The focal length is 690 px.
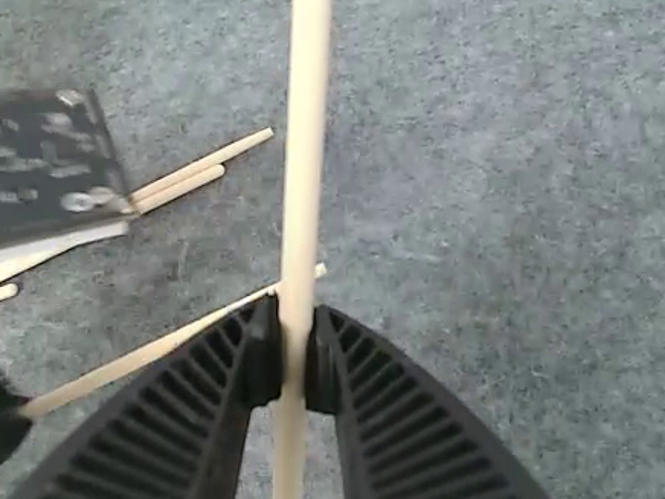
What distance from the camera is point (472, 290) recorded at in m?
0.265

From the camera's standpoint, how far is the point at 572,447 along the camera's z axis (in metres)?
0.234

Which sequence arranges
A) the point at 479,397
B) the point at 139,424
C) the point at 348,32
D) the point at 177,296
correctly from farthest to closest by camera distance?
the point at 348,32
the point at 177,296
the point at 479,397
the point at 139,424

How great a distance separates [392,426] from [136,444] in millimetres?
35

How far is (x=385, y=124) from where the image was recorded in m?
0.309

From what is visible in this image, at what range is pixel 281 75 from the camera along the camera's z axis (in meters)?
0.336

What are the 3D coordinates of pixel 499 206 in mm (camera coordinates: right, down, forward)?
(68, -17, 279)

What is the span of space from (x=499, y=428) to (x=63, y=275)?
0.644ft

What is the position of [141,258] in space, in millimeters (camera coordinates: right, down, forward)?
(-84, 4, 304)

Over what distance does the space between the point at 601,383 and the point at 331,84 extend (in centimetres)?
17.8

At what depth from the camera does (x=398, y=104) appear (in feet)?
1.026

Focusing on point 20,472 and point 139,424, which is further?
point 20,472

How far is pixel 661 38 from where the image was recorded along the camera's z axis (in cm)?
29.9

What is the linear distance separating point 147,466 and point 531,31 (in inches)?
11.21

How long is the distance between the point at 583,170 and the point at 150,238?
188mm

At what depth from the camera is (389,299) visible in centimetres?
27.1

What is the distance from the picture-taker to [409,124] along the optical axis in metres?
0.307

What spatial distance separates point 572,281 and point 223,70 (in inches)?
7.80

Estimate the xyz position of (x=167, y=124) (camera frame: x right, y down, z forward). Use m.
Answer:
(-0.082, -0.062, 0.338)

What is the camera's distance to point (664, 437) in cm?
23.0

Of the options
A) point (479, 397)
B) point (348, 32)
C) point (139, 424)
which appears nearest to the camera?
point (139, 424)

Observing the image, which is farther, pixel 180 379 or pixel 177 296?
pixel 177 296

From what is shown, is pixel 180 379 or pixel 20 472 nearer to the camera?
pixel 180 379
